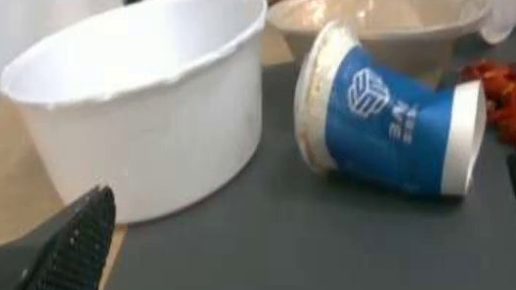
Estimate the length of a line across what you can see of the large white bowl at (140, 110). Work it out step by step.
True span ≈ 17.9 cm
Edges: (37, 147), (260, 69)
Span in pixels = √((260 − 37)² + (147 − 69)²) = 236 px
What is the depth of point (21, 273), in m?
0.086
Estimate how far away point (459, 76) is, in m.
0.461
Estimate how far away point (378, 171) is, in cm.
32.7
